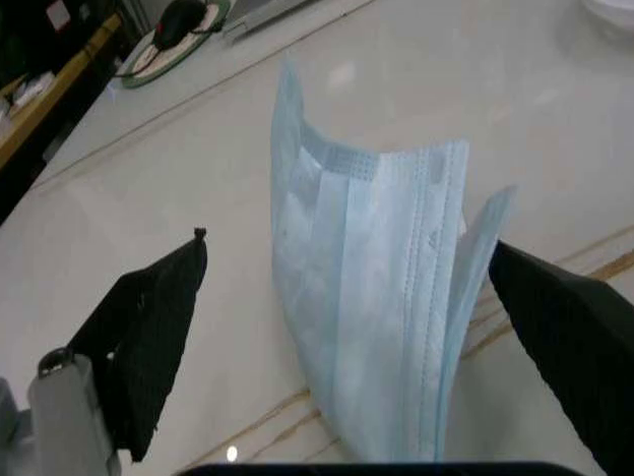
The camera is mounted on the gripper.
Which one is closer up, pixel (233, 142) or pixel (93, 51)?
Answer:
pixel (233, 142)
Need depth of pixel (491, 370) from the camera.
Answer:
5.1 inches
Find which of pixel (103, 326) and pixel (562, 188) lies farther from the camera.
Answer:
pixel (562, 188)
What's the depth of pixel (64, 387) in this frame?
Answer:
2.5 inches
